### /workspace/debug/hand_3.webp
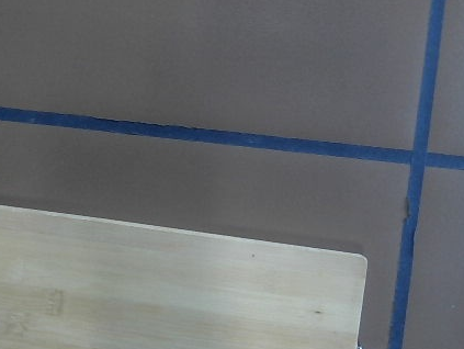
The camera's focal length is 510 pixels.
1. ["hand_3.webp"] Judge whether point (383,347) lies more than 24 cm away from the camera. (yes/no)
yes
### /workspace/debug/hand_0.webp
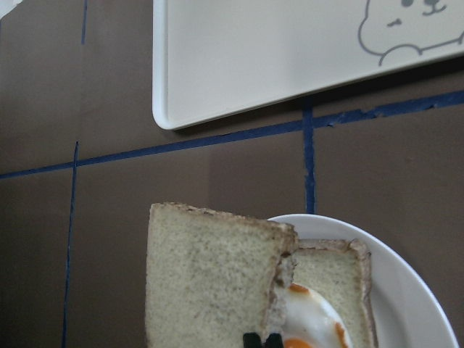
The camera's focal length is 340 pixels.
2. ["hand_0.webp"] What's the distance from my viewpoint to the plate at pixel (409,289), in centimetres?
Around 21.9 cm.
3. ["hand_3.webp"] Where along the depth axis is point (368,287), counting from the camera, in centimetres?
The depth is 37.3 cm.
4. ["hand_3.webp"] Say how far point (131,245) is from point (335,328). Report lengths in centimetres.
roughly 15.8 cm
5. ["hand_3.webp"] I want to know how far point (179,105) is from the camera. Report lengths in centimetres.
Somewhere near 38.2 cm.
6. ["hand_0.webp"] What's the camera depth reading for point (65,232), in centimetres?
54.1 cm or so.
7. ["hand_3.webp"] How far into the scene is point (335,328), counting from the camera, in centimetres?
Looks like 36.0 cm.
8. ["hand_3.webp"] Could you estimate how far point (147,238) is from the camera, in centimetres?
Point (147,238) sits about 36.6 cm away.
